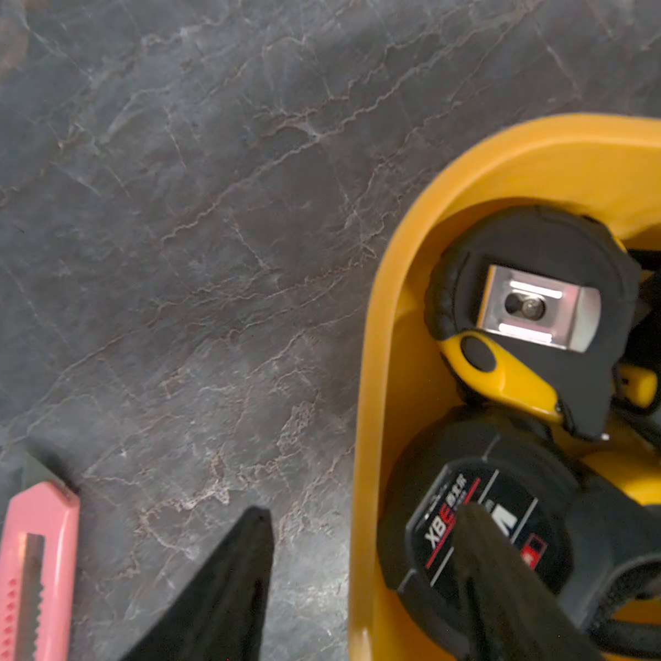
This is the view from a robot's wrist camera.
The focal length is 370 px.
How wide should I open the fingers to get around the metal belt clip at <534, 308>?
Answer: 19 millimeters
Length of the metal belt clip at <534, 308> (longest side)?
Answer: 35 millimeters
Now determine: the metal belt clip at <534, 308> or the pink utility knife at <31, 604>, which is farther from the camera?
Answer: the pink utility knife
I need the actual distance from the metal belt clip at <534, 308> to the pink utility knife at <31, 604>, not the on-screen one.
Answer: 204 millimeters
